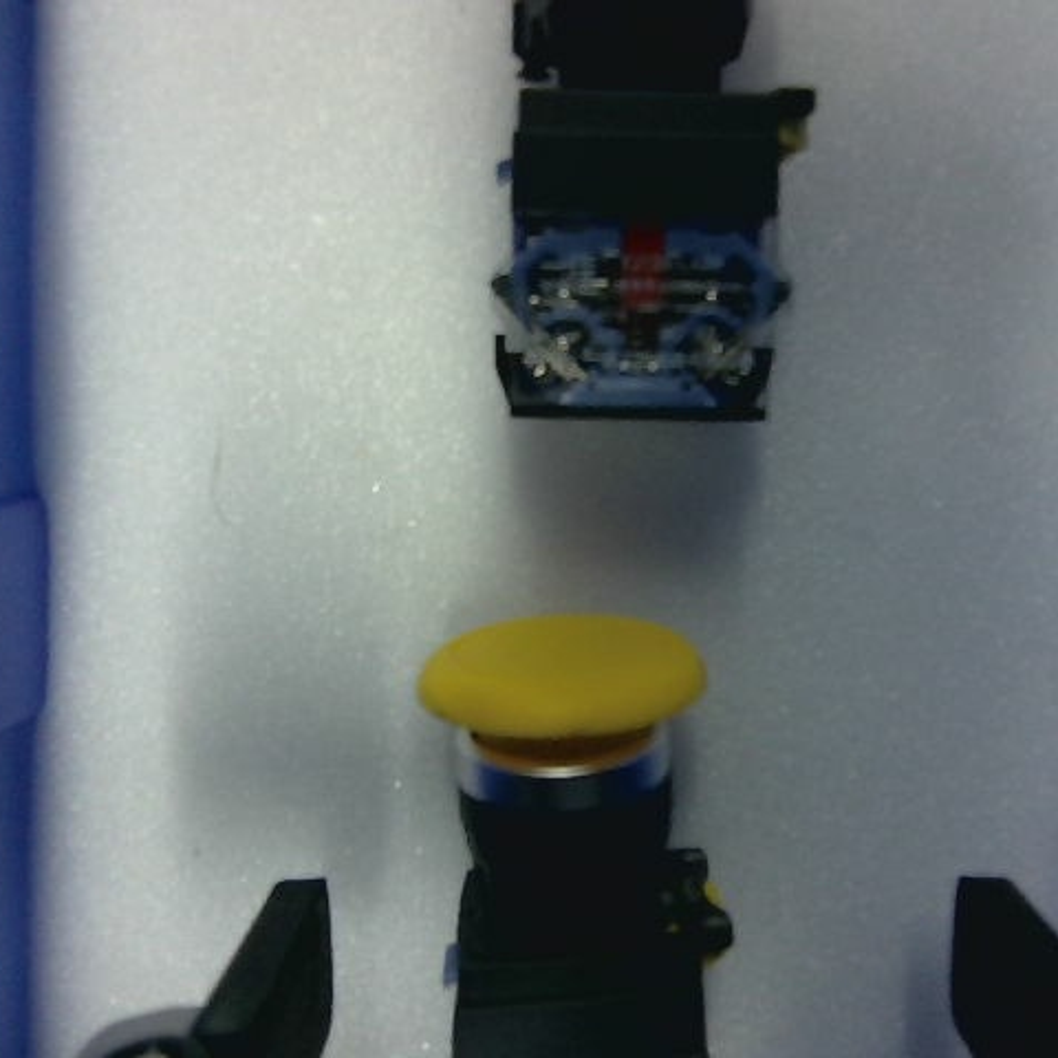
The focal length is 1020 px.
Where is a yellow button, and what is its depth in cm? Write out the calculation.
Pixel: (563, 673)
Opposite edges: (422, 676), (704, 676)
Apparent span = 704 − 422 = 282 px
Real span ≈ 4.2 cm
Distance from the camera = focal length × real span / apparent span = 1020 × 4.2 / 282 = 15.2 cm
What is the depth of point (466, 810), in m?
0.137
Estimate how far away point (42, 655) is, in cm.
15.4
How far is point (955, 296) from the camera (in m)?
0.155
